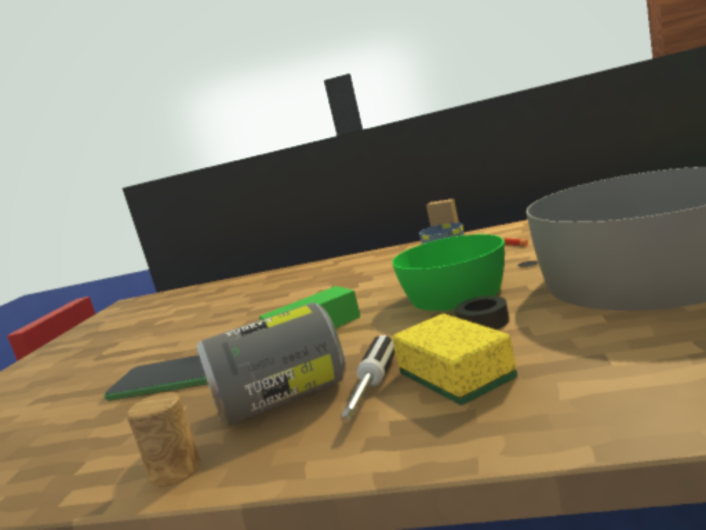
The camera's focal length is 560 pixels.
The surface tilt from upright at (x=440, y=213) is 0°.
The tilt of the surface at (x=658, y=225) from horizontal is 89°.
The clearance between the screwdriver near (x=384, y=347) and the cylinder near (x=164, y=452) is 11.0 cm.
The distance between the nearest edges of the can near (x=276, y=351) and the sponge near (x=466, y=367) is 4.4 cm.
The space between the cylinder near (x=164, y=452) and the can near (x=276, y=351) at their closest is 2.5 cm.
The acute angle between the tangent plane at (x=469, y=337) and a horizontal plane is 0°.
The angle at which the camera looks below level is 13°.
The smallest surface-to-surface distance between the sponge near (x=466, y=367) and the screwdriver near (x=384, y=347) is 0.7 cm.
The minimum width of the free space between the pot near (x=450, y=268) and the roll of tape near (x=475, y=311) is 2.3 cm.
